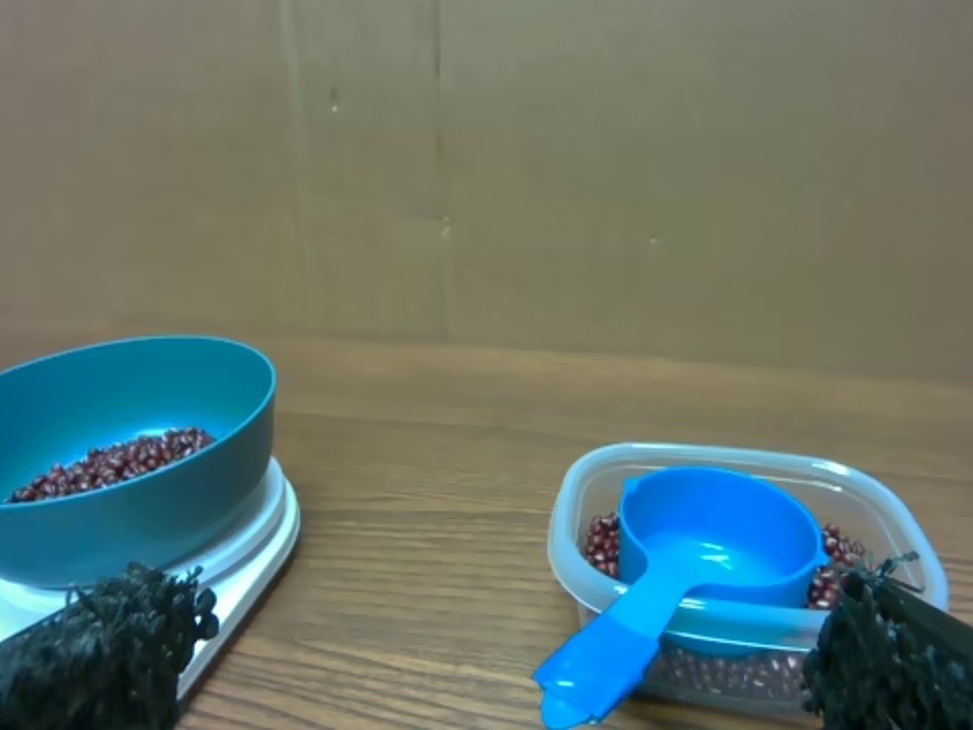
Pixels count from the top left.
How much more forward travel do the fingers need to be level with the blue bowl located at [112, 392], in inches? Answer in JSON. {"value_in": 10.9}
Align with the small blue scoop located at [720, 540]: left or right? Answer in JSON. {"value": "right"}
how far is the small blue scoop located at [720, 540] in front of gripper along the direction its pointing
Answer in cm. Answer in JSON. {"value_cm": 18.9}
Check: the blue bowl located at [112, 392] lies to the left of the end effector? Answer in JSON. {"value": true}
